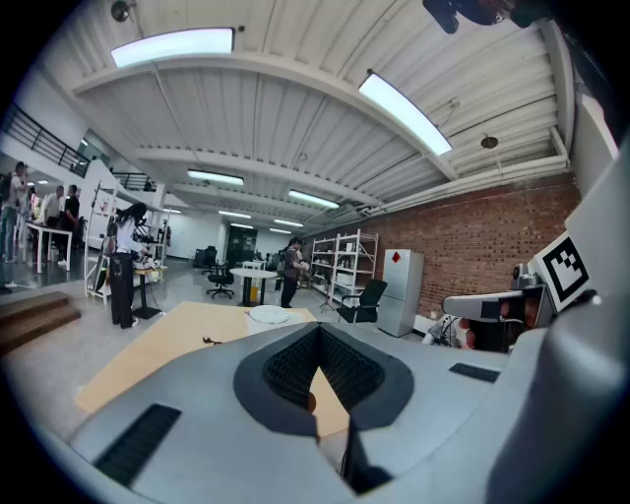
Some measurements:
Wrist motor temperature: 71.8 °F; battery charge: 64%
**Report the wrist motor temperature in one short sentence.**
The wrist motor temperature is 71.8 °F.

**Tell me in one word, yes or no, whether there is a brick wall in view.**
Yes

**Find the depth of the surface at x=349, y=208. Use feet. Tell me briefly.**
12.9 ft, roughly.

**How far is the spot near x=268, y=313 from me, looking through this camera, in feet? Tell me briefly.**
About 1.5 ft from the camera.

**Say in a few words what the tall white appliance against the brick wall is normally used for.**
Keeping food cold

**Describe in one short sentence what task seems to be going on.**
A gripper is being held over a wooden table, seemingly to handle the things on it.

